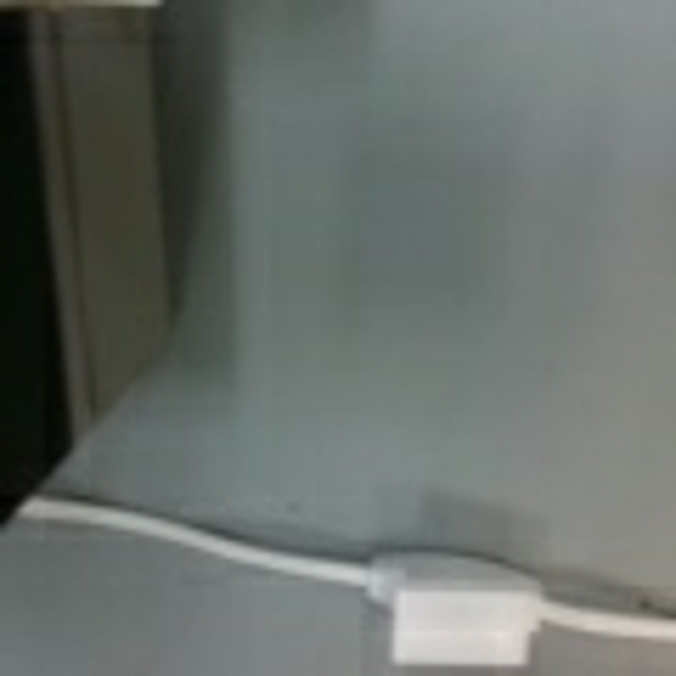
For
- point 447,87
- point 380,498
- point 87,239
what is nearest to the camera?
point 87,239

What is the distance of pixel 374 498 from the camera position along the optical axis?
0.958ft

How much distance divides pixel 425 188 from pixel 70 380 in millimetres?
113

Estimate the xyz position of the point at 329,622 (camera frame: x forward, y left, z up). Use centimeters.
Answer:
(31.6, 1.3, -9.5)

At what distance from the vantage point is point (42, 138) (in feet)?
0.59

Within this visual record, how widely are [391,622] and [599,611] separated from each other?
0.241 ft

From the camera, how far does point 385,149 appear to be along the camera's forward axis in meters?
0.25

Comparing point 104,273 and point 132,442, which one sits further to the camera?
point 132,442

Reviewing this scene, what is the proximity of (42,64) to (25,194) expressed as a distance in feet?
0.09

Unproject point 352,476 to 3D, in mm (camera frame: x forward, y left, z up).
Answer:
(290, 5, -38)

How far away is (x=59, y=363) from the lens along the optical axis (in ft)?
0.64

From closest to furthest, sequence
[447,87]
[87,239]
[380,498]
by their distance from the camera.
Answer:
[87,239] → [447,87] → [380,498]

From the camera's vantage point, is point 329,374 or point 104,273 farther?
point 329,374

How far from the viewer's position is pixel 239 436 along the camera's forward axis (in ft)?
0.95

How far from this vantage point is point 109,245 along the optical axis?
0.21 metres

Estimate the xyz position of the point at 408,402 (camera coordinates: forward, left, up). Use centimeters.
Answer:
(27.6, -1.4, -1.2)

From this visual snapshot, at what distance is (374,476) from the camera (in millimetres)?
289

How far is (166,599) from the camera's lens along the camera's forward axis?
324 millimetres

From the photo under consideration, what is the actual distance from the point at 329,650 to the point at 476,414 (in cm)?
11.3

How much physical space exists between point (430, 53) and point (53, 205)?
11.1cm

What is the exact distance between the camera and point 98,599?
1.076 ft

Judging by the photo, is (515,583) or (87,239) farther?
(515,583)

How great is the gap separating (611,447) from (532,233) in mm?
74
